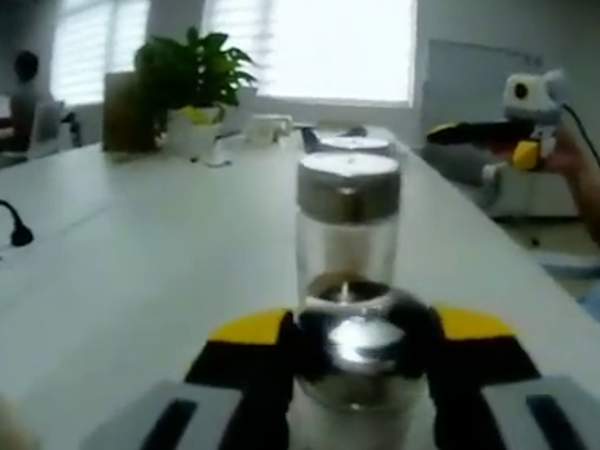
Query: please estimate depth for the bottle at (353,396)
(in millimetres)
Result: about 95 mm
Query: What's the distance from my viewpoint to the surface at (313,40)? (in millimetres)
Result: about 2172 mm
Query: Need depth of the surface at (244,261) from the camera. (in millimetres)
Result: about 319 mm
